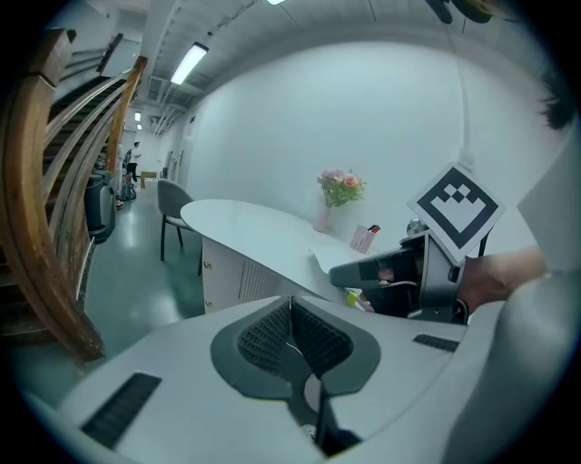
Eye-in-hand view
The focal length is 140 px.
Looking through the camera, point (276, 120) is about 88.0 centimeters away.
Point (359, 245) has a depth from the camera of 54.4 centimeters.
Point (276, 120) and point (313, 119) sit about 32.3 centimeters from each other.
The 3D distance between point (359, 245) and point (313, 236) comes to 19.9 centimeters.
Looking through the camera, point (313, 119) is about 72.7 centimeters away.
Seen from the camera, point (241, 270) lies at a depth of 43.9 centimeters.
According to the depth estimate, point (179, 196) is 74.9 centimeters from the camera.
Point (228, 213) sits 51.7 centimeters from the camera.
